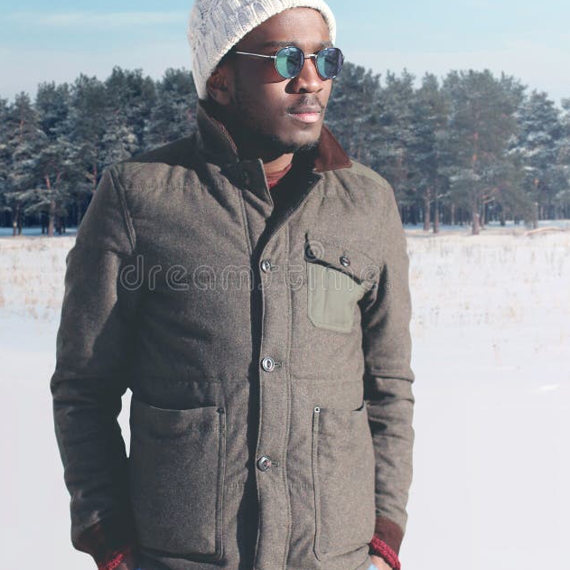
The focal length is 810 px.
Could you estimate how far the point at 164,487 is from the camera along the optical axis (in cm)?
209

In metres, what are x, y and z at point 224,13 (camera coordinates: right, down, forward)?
(-0.17, -0.75, 2.22)

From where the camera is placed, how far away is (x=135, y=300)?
7.17 ft

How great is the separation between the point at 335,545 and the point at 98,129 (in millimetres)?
54962

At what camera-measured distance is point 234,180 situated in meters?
2.20

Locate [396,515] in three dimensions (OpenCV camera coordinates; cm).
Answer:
(32, 67, 237)

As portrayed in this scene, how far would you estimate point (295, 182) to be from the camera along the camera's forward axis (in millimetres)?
2289

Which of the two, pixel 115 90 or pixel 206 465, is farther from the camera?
pixel 115 90

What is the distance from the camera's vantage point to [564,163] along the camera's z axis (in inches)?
2844

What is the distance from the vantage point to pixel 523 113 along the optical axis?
77.3 meters

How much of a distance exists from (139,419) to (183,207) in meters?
0.58

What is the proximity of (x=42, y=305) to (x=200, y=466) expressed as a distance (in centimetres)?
1309

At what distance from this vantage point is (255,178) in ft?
7.19

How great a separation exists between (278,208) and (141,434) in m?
0.72

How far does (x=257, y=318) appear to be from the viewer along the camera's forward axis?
6.93ft

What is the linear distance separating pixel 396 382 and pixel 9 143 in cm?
6310

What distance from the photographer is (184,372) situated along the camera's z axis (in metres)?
2.09

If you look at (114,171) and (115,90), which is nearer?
(114,171)

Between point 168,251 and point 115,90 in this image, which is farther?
point 115,90

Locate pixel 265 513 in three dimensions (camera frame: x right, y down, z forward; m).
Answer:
(-0.05, 0.58, 2.06)

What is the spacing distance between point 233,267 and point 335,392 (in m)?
0.43
